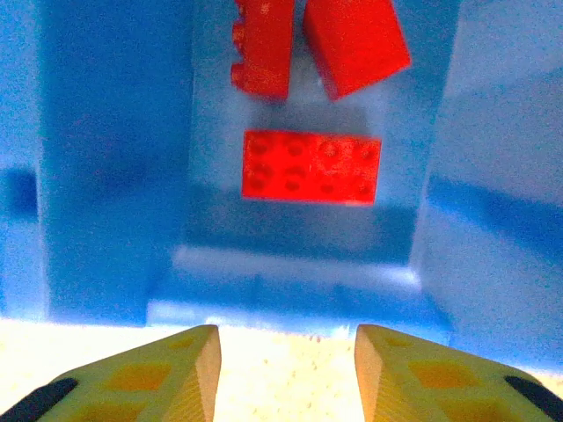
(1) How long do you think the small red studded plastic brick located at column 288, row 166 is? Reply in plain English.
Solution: It's 6.3 centimeters long.
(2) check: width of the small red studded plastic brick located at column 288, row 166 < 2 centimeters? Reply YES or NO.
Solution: NO
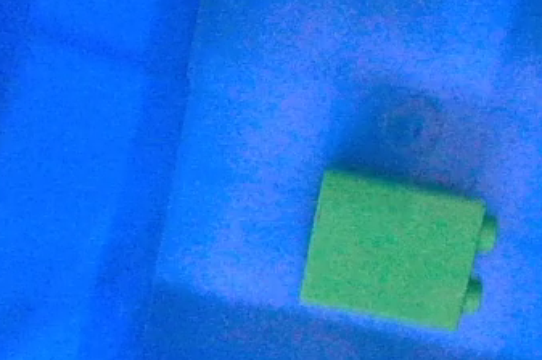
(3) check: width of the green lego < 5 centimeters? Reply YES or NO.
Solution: YES
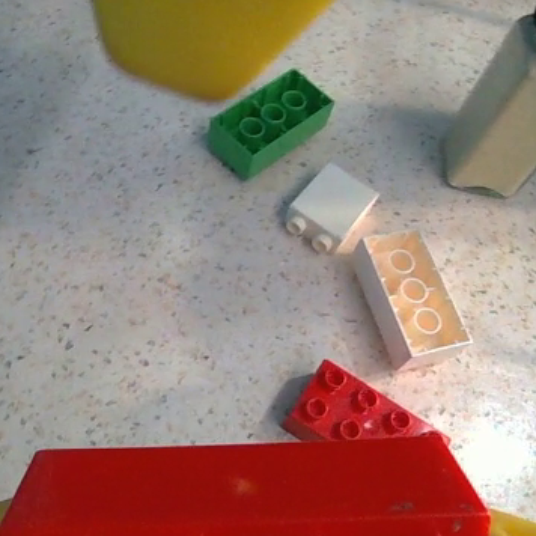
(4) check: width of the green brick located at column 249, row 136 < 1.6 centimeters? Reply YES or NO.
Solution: NO
